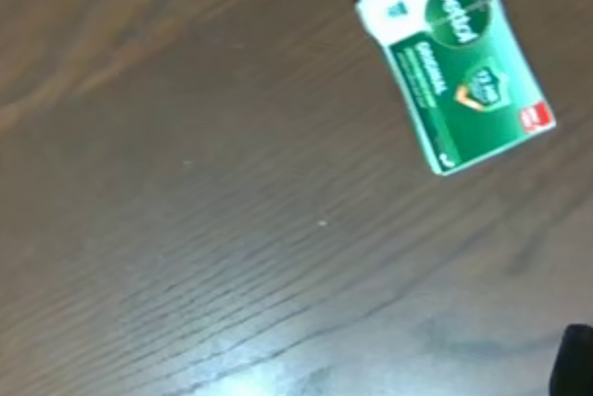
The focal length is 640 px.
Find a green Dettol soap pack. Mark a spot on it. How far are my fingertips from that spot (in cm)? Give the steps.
Where the fingertips would meet: at (236, 372), depth ≈ 9.5 cm
Green Dettol soap pack: at (432, 8), depth ≈ 26.6 cm
Ahead = object depth - fingertip depth = 26.6 - 9.5 = 17.1 cm
Right of the fingertips ≈ 8.2 cm
Down from the fingertips ≈ -9.0 cm
Total distance = √(ahead² + right² + down²) = √(17.1² + 8.2² + (-9.0)²) = 21.0 cm
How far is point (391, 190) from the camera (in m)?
0.306
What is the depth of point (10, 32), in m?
0.318
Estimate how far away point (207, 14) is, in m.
0.306
